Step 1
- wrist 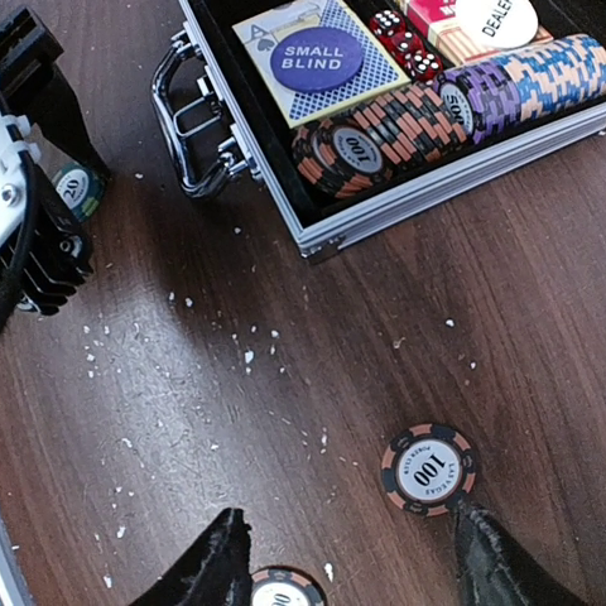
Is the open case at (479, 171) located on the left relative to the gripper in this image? No
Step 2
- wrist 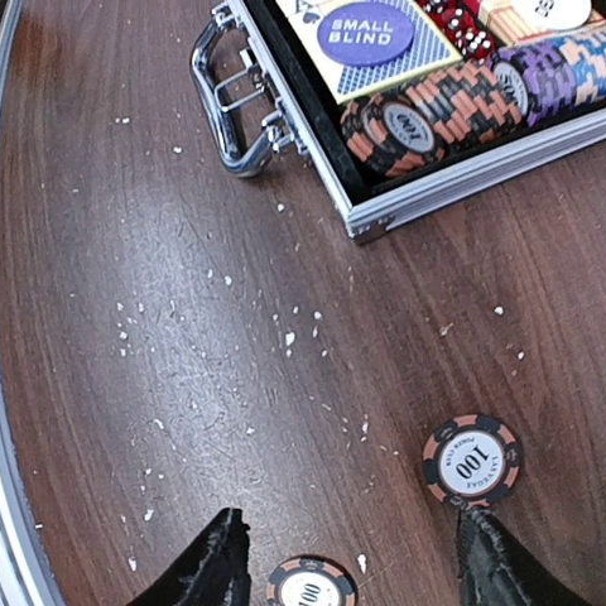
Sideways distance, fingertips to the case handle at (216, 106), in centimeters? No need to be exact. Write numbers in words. Seven centimetres left
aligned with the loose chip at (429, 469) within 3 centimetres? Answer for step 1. No
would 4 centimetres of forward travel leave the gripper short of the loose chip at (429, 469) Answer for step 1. Yes
